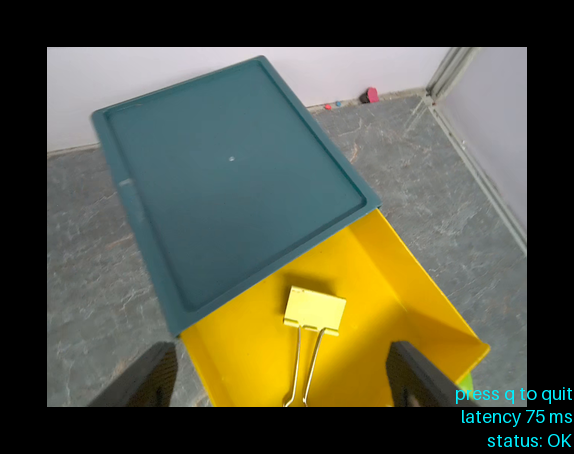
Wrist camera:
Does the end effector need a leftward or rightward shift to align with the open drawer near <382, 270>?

The answer is right.

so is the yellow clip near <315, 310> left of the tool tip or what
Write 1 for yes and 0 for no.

0

